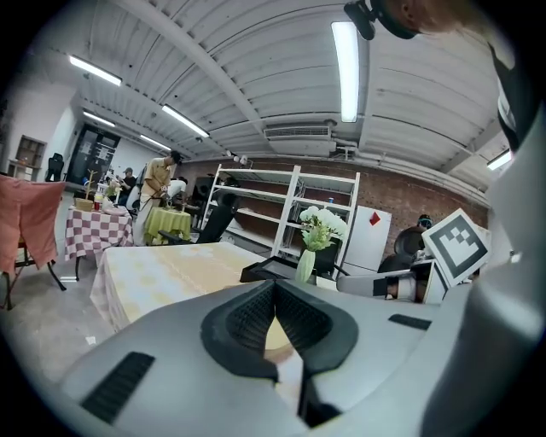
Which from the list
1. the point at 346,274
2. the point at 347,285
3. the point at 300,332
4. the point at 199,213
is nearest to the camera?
the point at 300,332

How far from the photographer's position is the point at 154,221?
1.364 m

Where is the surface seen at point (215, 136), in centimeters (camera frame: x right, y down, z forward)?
(-163.8, -233.3, 316.4)

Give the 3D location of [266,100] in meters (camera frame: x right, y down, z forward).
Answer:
(-0.099, -1.973, 1.707)

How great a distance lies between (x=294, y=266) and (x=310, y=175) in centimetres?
173.1

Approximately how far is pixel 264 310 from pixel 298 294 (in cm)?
2.7

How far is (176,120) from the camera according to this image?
7.909 ft

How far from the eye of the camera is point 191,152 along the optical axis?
4328mm

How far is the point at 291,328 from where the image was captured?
0.246 feet

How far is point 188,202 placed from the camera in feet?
11.895

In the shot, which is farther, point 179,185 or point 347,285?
point 179,185

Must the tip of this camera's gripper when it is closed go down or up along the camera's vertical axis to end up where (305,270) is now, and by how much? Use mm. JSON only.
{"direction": "down", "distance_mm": 127}

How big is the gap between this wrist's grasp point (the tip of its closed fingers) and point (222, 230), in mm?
1308

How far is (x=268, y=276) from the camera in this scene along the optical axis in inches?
15.67

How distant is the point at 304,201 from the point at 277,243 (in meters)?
0.782

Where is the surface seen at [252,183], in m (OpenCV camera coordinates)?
(-0.513, -0.882, 3.148)

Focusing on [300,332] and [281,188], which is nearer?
[300,332]

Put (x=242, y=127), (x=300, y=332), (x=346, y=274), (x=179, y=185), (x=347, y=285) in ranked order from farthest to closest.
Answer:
(x=179, y=185), (x=242, y=127), (x=346, y=274), (x=347, y=285), (x=300, y=332)

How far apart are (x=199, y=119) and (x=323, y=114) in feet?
9.308

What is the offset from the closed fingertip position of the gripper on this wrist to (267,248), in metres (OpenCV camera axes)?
(-0.107, 0.549, 2.365)

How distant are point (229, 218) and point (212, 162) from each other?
3.715 meters

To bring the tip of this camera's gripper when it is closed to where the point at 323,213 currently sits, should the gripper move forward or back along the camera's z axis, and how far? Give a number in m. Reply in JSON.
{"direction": "forward", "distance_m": 0.268}

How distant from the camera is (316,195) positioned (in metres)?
2.453

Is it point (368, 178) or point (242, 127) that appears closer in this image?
point (368, 178)

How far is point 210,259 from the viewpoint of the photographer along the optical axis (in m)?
0.454

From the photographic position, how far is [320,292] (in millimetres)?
79

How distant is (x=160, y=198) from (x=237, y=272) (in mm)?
1983
